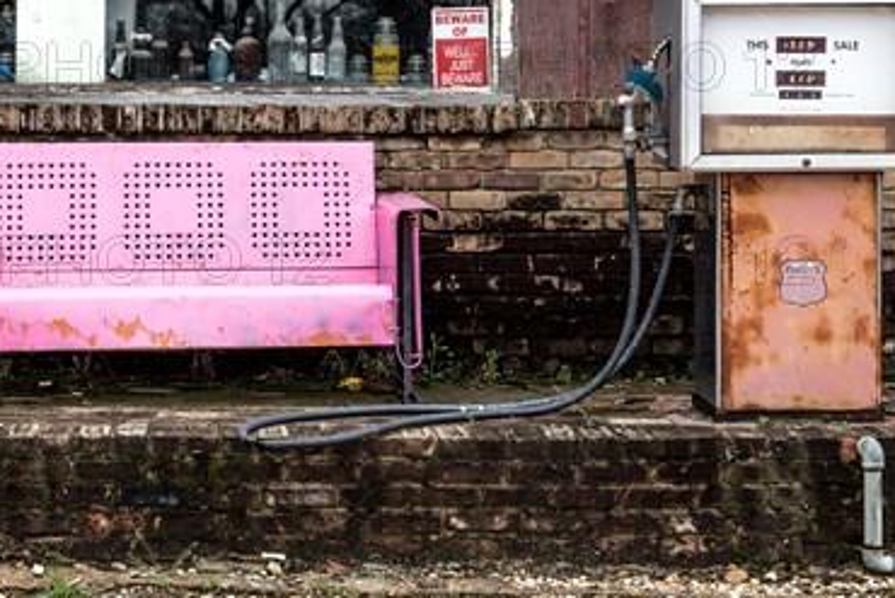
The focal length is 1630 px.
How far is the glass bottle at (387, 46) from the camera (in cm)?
691.8
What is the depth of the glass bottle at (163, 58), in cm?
692.2
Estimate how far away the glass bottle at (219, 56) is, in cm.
691.0
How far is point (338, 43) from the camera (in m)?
6.922
